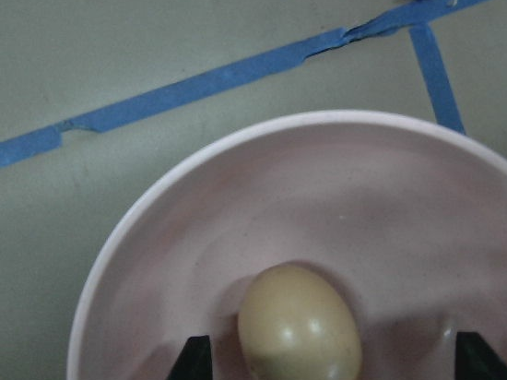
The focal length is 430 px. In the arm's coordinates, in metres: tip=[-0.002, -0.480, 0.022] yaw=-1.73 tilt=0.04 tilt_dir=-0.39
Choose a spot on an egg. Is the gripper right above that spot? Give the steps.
Egg: pixel (300, 341)
Where the gripper would land: (330, 348)
Error right in the picture ≈ -0.012 m
Error up in the picture ≈ 0.010 m
Picture right, in the arm's axes = (cos(yaw), sin(yaw)) = (cos(-1.73), sin(-1.73)) = (-0.159, -0.987)
Picture up, in the arm's axes = (-sin(yaw), cos(yaw)) = (0.987, -0.159)
Move = error right × picture right + error up × picture up = -0.012 × (-0.159, -0.987) + 0.010 × (0.987, -0.159) = (0.012, 0.010) m
New position = tip + move = (-0.002, -0.480) + (0.012, 0.010) = (0.010, -0.470) m
Length of the move = √(0.012² + 0.010²) = 0.016 m
Lined up (within 0.02 m)? 0.016 < 0.02, so yes
